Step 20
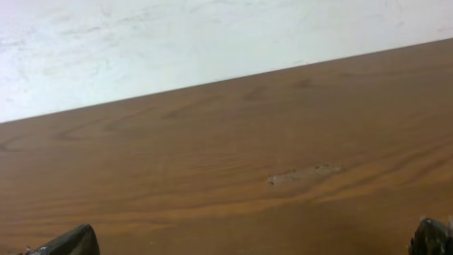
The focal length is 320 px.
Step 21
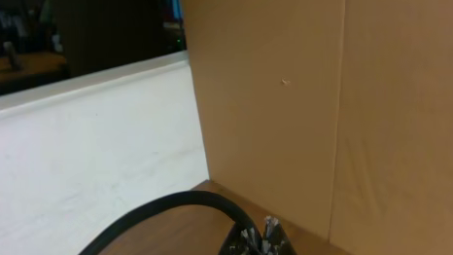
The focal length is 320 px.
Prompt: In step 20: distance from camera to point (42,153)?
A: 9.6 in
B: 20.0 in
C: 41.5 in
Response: B

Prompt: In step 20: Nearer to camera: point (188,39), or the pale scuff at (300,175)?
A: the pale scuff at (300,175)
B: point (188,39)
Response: A

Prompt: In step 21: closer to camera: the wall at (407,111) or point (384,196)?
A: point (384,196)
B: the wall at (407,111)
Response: B

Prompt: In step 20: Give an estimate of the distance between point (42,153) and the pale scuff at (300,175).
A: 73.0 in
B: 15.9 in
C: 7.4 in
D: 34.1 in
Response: B

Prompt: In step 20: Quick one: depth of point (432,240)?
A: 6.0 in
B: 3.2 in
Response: B

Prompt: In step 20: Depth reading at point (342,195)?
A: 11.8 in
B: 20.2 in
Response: A

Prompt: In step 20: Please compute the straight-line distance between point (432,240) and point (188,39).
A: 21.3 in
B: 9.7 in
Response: A

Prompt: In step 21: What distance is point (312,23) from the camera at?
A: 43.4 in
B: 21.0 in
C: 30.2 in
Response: B

